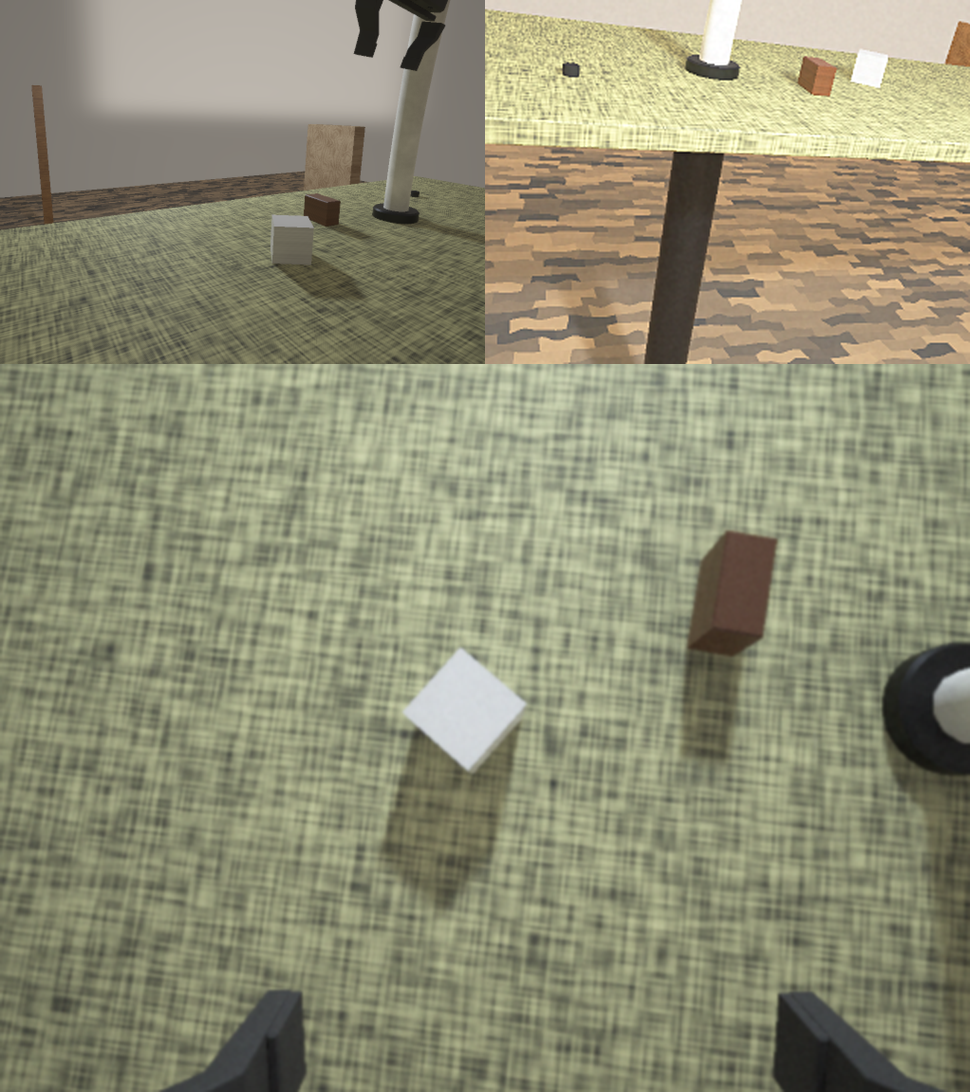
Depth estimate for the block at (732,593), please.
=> It's about 13.8 inches away.
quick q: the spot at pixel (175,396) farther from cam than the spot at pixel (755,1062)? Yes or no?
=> yes
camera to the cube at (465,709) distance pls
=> Somewhere near 13.4 inches.
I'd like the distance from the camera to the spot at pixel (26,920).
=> 15.2 inches from the camera.
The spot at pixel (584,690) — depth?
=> I'd say 15.6 inches.
